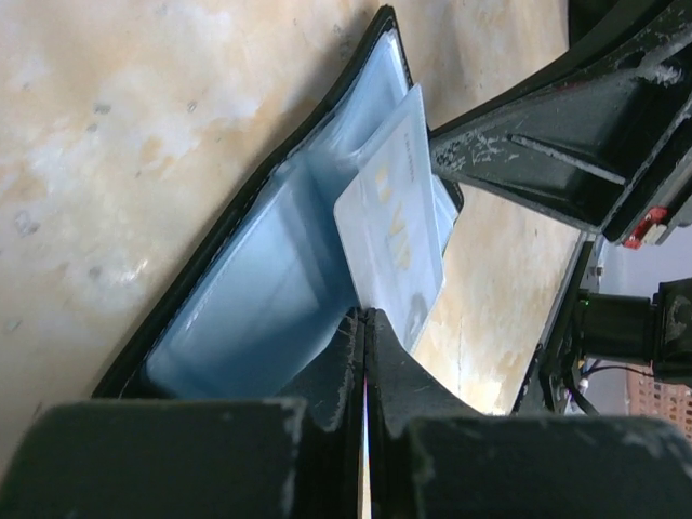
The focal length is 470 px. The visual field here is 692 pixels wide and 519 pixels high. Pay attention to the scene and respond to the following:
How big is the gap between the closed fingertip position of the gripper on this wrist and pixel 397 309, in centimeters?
2.0

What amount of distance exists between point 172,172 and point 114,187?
0.015m

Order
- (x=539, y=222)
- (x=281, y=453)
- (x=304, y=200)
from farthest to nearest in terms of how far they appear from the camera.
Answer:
(x=539, y=222) → (x=304, y=200) → (x=281, y=453)

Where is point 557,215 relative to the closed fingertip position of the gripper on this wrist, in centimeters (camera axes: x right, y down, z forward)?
(8.0, -3.7, 3.8)

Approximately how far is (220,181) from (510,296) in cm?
24.2

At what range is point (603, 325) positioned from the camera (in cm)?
40.5

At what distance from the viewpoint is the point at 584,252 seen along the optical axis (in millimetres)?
471

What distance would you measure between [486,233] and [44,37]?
0.230 m

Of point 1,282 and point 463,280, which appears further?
point 463,280

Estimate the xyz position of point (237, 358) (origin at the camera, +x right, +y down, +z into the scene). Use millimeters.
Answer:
(-28, 25, 121)

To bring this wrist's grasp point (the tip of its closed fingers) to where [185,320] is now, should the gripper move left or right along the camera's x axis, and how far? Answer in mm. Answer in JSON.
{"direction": "left", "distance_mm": 44}

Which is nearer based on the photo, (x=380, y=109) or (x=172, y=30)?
(x=172, y=30)

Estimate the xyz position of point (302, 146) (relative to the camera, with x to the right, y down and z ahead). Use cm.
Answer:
(-1.3, -3.3, 13.6)

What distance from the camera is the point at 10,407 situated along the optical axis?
0.293ft

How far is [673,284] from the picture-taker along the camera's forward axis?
388mm

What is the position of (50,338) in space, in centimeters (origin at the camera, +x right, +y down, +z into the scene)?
(-5.8, 1.6, 9.4)

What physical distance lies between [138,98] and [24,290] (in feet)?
0.154

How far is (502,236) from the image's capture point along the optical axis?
294 millimetres

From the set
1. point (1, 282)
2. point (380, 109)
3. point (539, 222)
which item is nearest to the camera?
point (1, 282)

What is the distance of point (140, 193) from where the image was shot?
107 millimetres

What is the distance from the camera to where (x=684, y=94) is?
6.15 inches

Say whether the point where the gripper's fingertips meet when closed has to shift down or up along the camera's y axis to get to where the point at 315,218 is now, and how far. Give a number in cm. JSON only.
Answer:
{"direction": "up", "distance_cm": 3.1}

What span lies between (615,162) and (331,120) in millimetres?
119

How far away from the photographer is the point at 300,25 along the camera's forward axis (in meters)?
0.144

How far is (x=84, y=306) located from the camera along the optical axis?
0.324 ft

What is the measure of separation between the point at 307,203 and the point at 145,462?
10.8 centimetres

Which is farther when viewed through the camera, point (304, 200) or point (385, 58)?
point (385, 58)
